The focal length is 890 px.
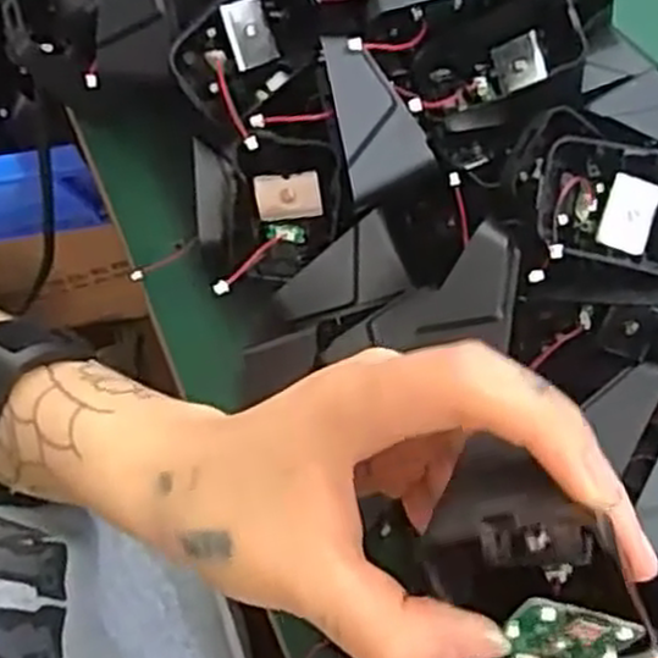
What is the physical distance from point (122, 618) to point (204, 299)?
14.0cm

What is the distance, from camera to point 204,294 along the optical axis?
41.5cm

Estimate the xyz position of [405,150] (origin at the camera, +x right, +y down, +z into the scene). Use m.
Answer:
(0.032, -0.071, 0.356)

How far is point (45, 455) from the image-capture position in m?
0.300

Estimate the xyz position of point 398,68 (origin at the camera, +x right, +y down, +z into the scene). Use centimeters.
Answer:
(3.1, -11.2, 38.4)

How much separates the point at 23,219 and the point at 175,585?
35.9cm

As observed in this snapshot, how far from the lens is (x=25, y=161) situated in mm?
654

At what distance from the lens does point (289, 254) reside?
0.404 m

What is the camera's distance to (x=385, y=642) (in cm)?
22.1

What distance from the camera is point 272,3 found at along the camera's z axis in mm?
384

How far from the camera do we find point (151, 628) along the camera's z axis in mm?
393

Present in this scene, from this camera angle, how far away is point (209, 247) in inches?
15.74

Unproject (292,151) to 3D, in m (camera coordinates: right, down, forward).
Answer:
(-0.014, -0.074, 0.376)

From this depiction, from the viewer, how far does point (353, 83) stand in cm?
35.2
